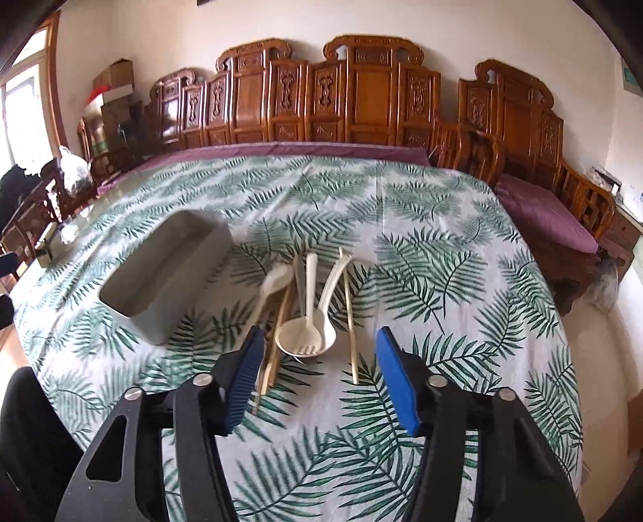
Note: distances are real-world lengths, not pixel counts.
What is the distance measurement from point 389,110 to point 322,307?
46.82 inches

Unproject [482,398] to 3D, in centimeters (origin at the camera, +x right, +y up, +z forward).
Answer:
(5.8, -4.6, 6.6)

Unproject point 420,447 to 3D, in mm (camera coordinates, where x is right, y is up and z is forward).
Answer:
(86, -151, 160)

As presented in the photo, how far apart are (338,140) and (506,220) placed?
1004 millimetres

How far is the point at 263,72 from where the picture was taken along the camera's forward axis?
3.442ft

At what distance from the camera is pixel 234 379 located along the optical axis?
0.076 metres

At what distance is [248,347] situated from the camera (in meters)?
0.097

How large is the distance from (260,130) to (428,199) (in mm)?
1173

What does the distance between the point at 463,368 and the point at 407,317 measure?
8.6cm

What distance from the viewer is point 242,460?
15.7 centimetres

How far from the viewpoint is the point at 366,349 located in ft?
0.779

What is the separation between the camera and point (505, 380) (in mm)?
190

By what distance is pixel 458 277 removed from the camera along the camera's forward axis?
304mm

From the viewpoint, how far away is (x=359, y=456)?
160 mm

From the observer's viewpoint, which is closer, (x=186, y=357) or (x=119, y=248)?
(x=186, y=357)

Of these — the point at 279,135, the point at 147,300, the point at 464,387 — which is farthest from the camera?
the point at 279,135

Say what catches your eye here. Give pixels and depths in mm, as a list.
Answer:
- chopstick [349, 322]: 257 mm

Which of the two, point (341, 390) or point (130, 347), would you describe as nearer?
point (341, 390)
